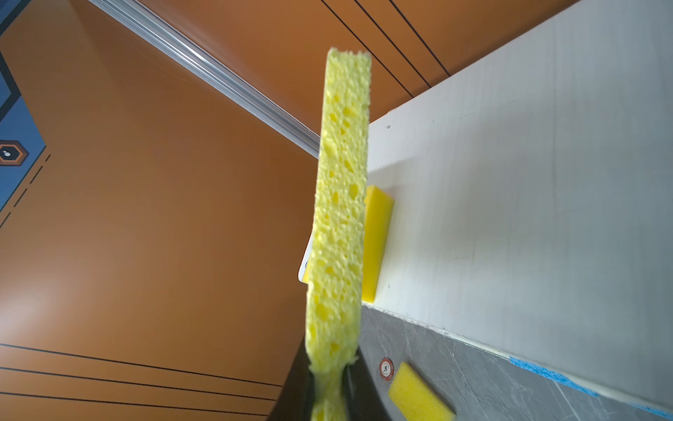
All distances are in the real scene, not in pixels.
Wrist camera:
d(point [583, 243], point [484, 252]):
38mm.
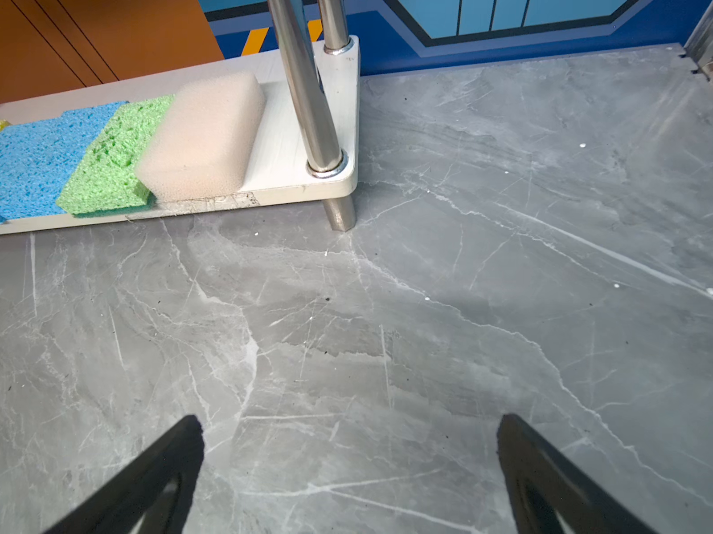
d(point [98, 379], point [285, 51]):
266mm.
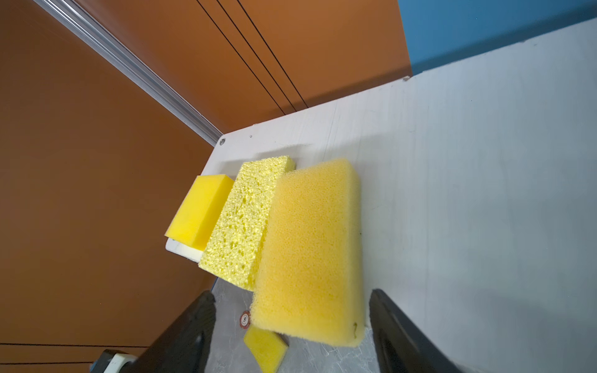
d(point [495, 119], point [219, 247]):
240mm.
